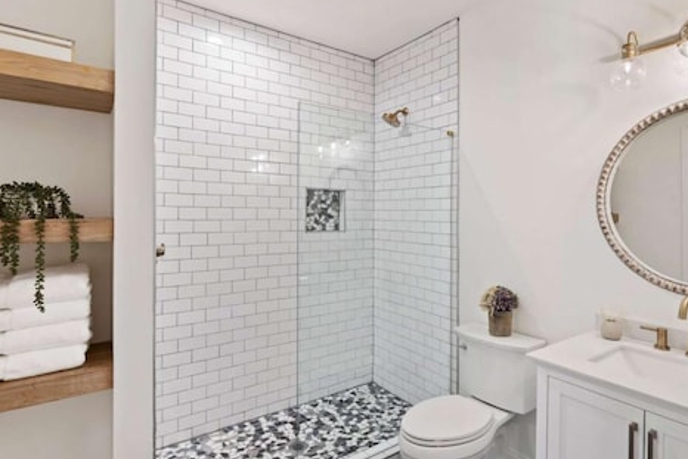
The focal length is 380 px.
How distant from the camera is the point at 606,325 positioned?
1633 mm

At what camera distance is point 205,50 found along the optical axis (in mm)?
2618

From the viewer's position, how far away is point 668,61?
1.50m

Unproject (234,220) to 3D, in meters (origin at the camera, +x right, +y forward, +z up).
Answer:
(-0.73, 2.73, 0.06)

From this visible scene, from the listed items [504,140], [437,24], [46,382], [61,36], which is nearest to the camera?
[46,382]

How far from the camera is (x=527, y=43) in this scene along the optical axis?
2.06m

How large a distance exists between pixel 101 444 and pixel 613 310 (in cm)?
213

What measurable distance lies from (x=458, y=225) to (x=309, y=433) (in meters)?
1.65

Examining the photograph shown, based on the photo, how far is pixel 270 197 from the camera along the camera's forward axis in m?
2.85

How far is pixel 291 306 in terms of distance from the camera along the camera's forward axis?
9.63 feet

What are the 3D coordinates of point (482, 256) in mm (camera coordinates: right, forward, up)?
(875, 2325, -166)

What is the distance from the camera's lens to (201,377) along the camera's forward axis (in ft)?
8.64

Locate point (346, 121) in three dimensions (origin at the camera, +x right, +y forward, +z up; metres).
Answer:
(0.03, 2.57, 0.72)

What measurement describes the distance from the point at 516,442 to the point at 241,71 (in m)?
2.91

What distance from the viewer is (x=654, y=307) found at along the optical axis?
1542 millimetres

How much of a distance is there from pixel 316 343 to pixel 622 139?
2031mm

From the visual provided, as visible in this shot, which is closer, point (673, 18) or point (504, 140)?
point (673, 18)

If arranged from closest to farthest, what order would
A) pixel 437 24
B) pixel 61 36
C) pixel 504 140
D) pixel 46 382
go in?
pixel 46 382 → pixel 61 36 → pixel 504 140 → pixel 437 24

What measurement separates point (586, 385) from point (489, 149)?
4.70ft

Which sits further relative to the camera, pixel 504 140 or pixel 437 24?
pixel 437 24

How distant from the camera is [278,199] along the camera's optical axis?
2.87 metres

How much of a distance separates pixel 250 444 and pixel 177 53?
8.19 feet

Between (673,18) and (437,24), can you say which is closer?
(673,18)
